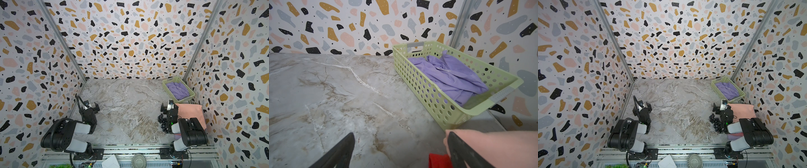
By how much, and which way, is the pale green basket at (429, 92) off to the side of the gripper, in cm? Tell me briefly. From here, 6.1 centimeters right.
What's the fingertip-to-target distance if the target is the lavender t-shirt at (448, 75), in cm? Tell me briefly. Estimated at 25.2 centimeters.
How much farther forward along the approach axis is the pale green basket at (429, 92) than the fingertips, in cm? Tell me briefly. 11.1 centimeters or so.
